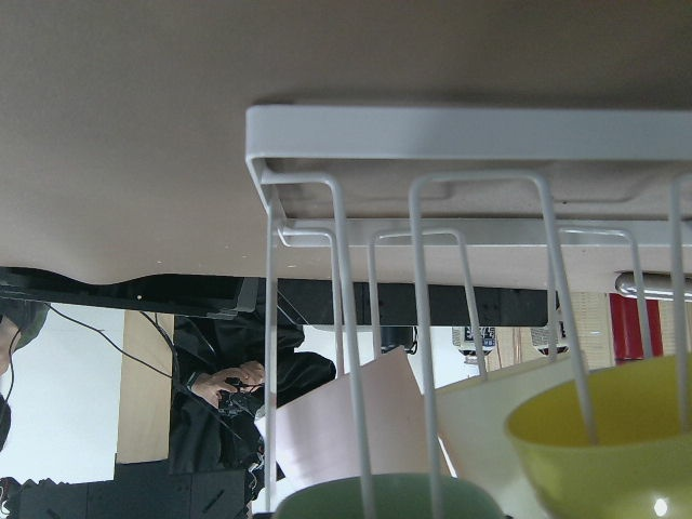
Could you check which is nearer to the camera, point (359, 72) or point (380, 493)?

Point (359, 72), it seems.

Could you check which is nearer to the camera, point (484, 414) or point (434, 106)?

Point (434, 106), it seems.

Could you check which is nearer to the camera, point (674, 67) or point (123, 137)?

Point (674, 67), it seems.

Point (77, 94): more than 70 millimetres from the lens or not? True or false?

true

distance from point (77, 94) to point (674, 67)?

That's roughly 149 millimetres.

